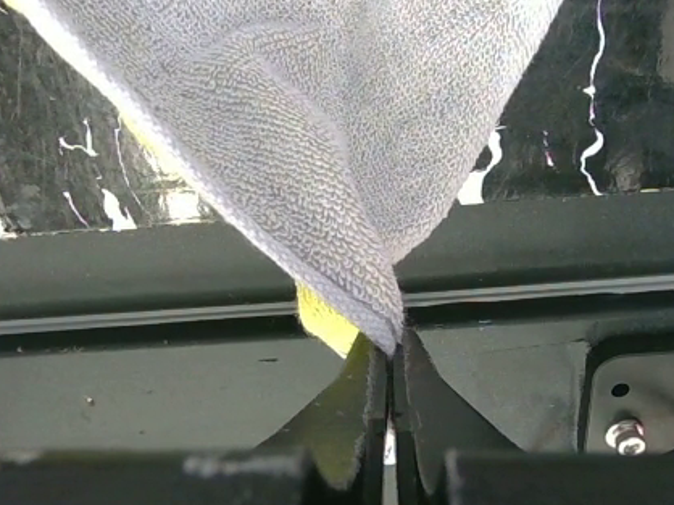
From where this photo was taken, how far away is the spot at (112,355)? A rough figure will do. The spot at (112,355) has a depth from the camera of 9 inches.
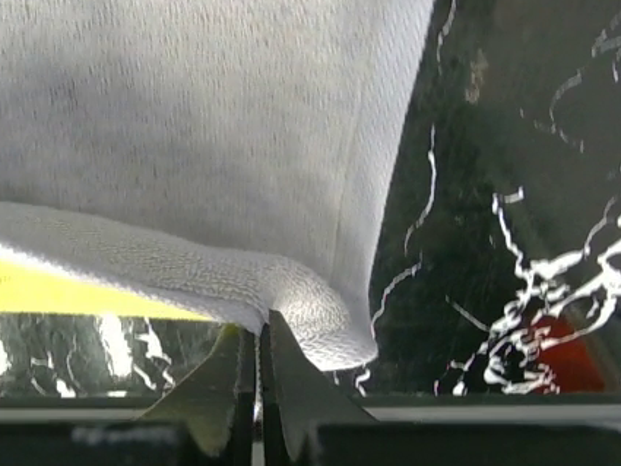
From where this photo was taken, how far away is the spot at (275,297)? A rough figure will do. The spot at (275,297) has a depth from the camera of 6 inches.
